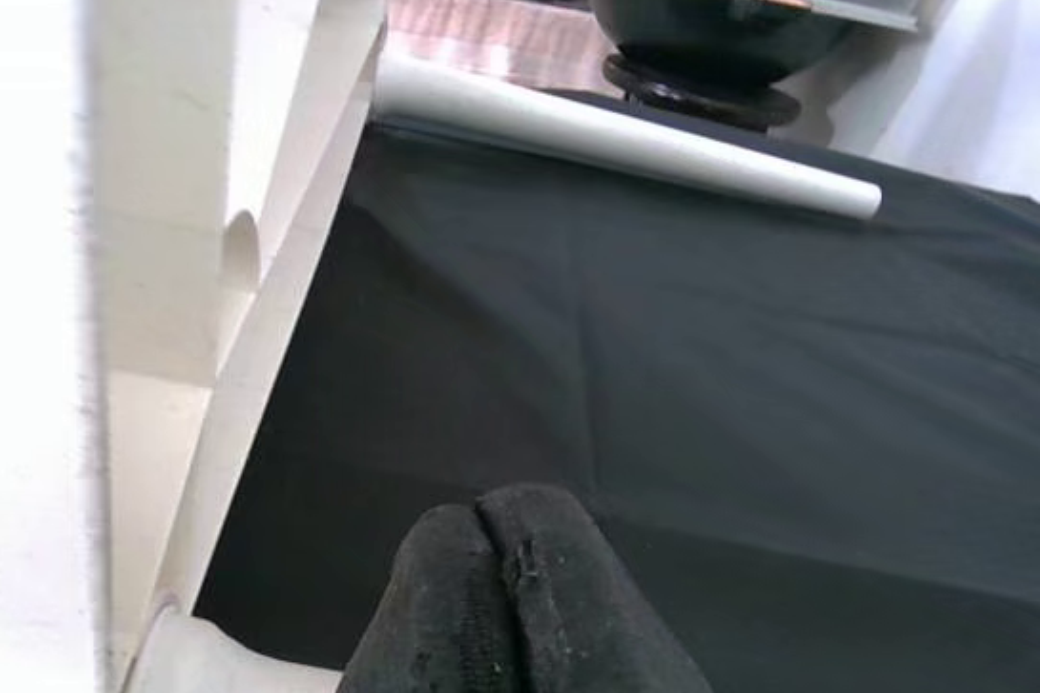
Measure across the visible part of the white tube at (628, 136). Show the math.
Physical size ≈ 3.6 cm
Opposite edges: (620, 170), (633, 118)
Apparent size = √((633 − 620)² + (170 − 118)²) = 54 px
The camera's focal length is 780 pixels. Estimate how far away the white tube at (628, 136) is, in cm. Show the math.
Depth = focal length × physical size / apparent size = 780 × 3.6 / 54 = 52.0 cm
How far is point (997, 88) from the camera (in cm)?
80.2
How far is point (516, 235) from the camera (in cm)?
42.3
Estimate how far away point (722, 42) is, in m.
0.95
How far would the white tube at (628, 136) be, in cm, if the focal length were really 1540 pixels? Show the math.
Depth = focal length × physical size / apparent size = 1540 × 3.6 / 54 = 102.7 cm
